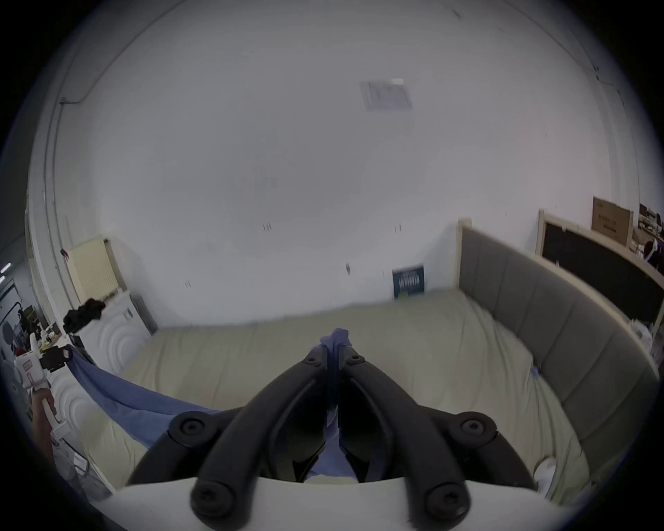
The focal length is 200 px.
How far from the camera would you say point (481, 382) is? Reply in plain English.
The distance from the camera to point (481, 382) is 0.407 m.
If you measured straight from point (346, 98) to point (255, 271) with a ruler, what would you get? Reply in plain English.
The real-world distance between point (346, 98) and point (255, 271) is approximately 0.960 m.
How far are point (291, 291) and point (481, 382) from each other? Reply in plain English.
Point (291, 291) and point (481, 382) are 0.931 m apart.
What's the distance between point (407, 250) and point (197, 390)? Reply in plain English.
The distance from point (407, 250) to point (197, 390) is 1.163 m.
